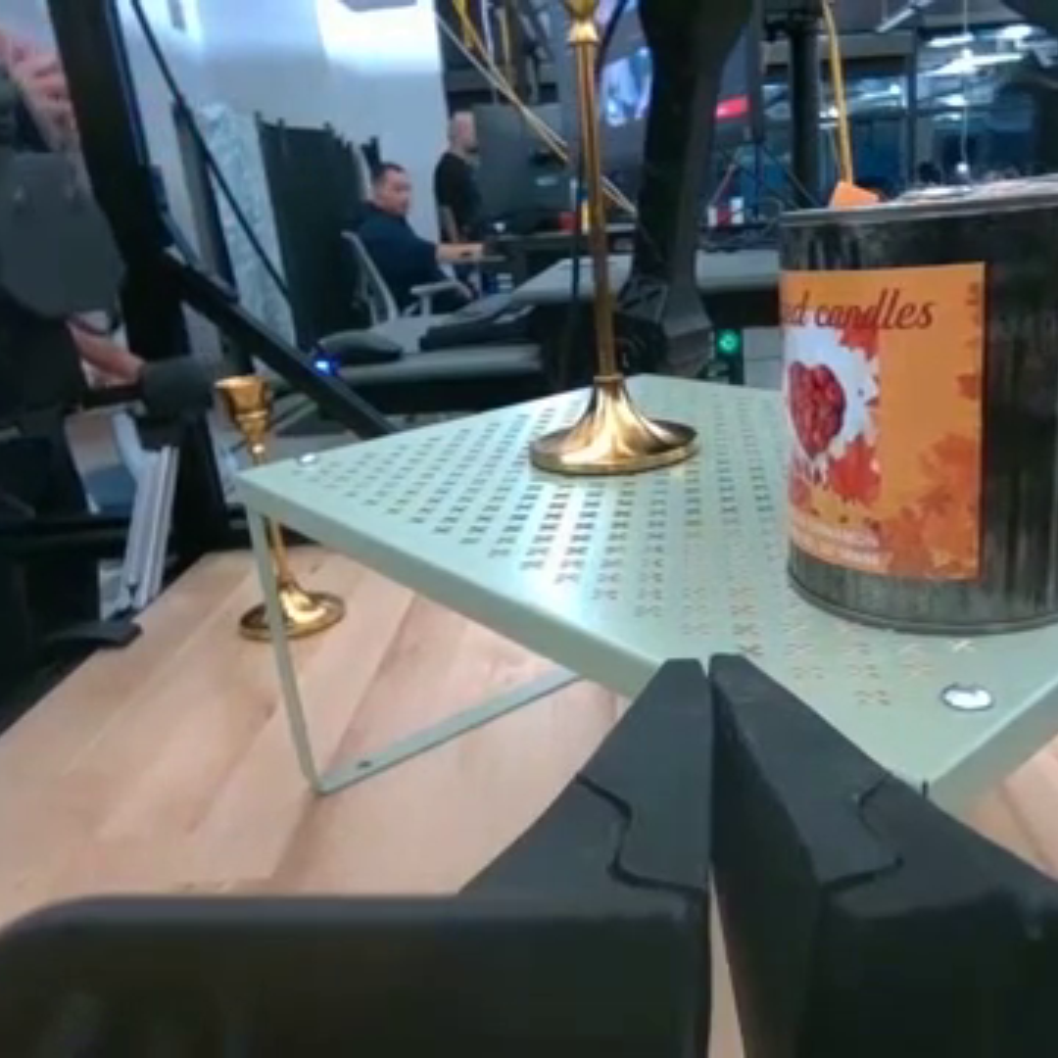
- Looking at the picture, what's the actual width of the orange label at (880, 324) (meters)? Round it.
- 0.04 m
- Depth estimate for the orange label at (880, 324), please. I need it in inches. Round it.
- 8 in
